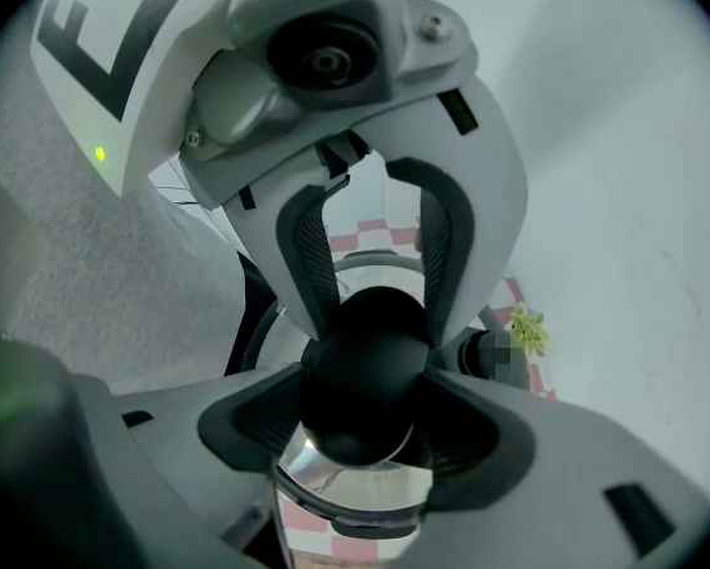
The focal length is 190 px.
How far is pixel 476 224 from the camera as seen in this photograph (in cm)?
6.1

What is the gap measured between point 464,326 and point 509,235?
54mm

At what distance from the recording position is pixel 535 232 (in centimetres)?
31.0

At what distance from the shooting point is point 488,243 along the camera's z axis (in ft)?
0.209

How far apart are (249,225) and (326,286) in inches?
2.15

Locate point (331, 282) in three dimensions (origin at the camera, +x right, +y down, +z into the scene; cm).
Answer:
(-1.5, -0.1, 11.9)

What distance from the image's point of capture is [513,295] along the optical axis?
1.190 ft

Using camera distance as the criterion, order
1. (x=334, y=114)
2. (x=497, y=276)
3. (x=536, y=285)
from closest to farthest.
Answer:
(x=334, y=114) → (x=497, y=276) → (x=536, y=285)

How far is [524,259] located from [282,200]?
512 mm

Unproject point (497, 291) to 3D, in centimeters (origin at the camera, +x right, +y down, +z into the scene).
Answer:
(32.5, 1.8, 37.5)

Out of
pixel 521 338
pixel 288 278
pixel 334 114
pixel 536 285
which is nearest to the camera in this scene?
pixel 334 114

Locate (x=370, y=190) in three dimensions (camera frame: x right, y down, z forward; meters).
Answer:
(0.079, -0.478, 0.901)

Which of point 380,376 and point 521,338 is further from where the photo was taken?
point 521,338

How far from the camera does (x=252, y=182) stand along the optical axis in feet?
0.223

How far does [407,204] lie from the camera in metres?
0.919

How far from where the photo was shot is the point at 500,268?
69 mm

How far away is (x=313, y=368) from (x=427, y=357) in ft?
0.169

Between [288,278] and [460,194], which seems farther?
[288,278]

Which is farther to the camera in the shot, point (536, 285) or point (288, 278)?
point (536, 285)

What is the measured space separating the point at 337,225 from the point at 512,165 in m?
0.538

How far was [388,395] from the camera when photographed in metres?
0.071

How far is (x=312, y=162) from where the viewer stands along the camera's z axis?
61 millimetres
